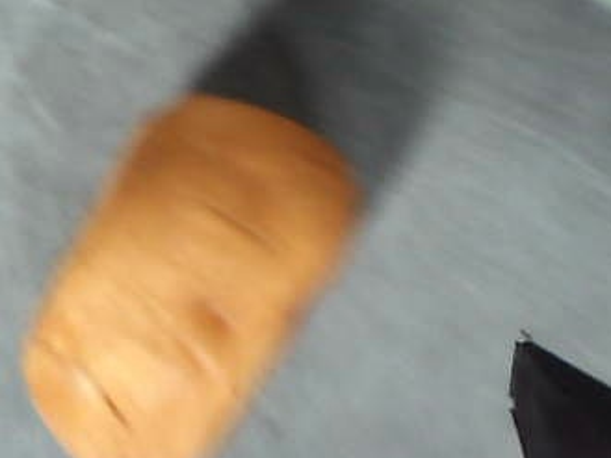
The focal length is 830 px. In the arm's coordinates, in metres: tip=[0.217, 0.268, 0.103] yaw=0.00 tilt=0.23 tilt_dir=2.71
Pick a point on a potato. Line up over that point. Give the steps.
Potato: at (190, 284)
Where the gripper would land: (260, 292)
Offset right in the image ≈ -0.013 m
Offset up in the image ≈ 0.000 m
Image right, in the arm's axes = (cos(yaw), sin(yaw)) = (cos(0.00), sin(0.00)) = (1.000, 0.000)
Image up, in the arm's axes = (-sin(yaw), cos(yaw)) = (0.000, 1.000)
Move = offset right * image right + offset up * image up = -0.013 * (1.000, 0.000) + 0.000 * (0.000, 1.000) = (-0.013, 0.000) m
Goal = tip + move = (0.217, 0.268) + (-0.013, 0.000) = (0.204, 0.268) m
Length of the move = sqrt((-0.013)^2 + 0.000^2) = 0.013 m
Lined up to begin with (within 0.02 m)? 0.013 < 0.02, so yes
